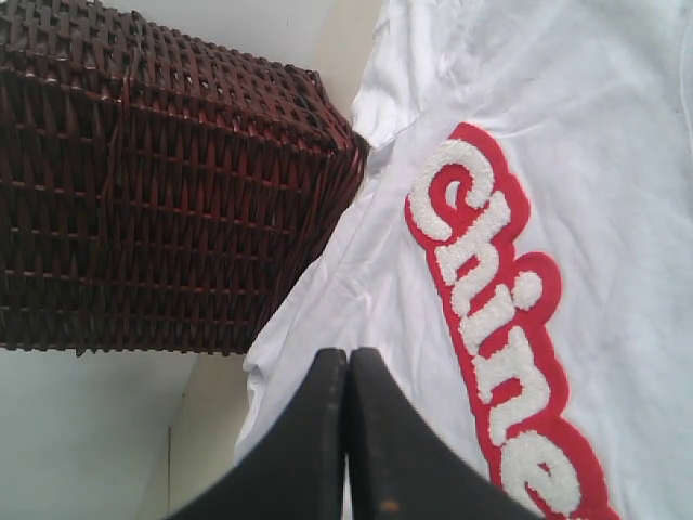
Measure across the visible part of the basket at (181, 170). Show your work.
Real size ≈ 32.4 cm
Edge pixels: (182, 34), (182, 351)
Apparent size = 351 - 34 = 317 px
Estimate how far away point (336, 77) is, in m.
0.57
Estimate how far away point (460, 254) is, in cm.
32.7
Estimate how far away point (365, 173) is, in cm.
46.7
